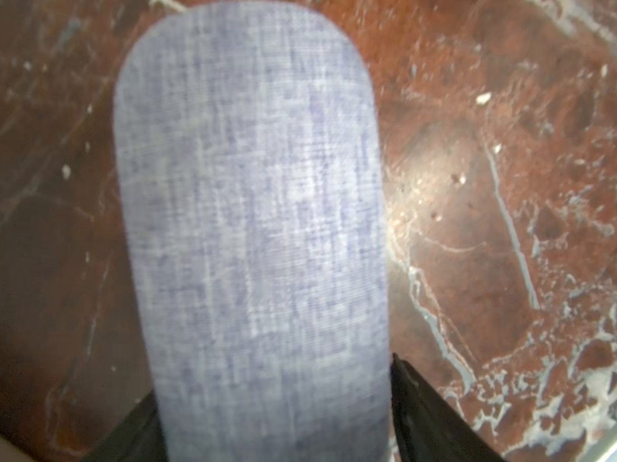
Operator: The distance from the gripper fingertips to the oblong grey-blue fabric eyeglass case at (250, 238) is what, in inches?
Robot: 2.5
